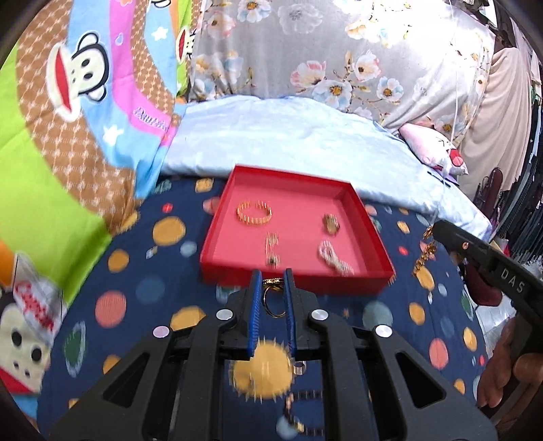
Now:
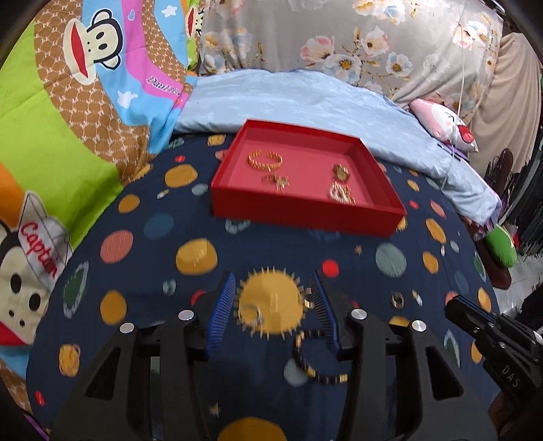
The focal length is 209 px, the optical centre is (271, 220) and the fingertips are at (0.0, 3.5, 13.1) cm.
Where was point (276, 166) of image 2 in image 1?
[265, 220]
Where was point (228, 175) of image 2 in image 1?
[216, 237]
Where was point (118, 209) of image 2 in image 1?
[109, 267]
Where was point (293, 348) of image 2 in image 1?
[283, 409]
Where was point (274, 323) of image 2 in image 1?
[266, 388]
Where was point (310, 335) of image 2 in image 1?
[299, 397]
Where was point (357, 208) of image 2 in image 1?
[345, 278]
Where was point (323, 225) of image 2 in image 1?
[312, 290]
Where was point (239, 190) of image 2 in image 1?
[228, 265]
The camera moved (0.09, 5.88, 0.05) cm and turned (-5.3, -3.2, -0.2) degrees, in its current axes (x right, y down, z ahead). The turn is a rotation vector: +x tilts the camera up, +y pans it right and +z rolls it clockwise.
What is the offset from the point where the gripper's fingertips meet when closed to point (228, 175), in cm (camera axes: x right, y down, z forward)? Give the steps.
Same point in image 1: (216, 237)
Lens distortion: small
Without the rotation = (216, 237) rotated by (5.3, 3.2, 0.2) degrees = (228, 217)
Disparity in y = 217 − 175 = 42 px
Pixels from centre = 217 − 220 = -3 px
Depth = (focal length × move down − pixels from centre × move ahead) / disparity = (209 × 5.88 − (-3) × 0.05) / 42 = (1228.92 − (-0.15)) / 42 = 1229.07 / 42 = 29.3 cm
Right of the camera ≈ -6.2 cm
Down from the camera ≈ -6.4 cm
From the fingertips = (right, down, depth) − fingertips = (-6.2, -6.4, 29.3) − (0.0, 3.5, 13.1) = (-6.2, -9.9, 16.2) cm
Between the fingers? no
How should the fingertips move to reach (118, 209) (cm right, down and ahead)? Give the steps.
Same point in image 1: (109, 267)
Lens distortion: too large to triangulate
Depth by eye ≈ 24.2 cm
Right of the camera ≈ -22.0 cm
Down from the camera ≈ -1.5 cm
From the fingertips = (right, down, depth) − fingertips = (-22.0, -1.5, 24.2) − (0.0, 3.5, 13.1) = (-22.0, -5.0, 11.1) cm
Between the fingers? no
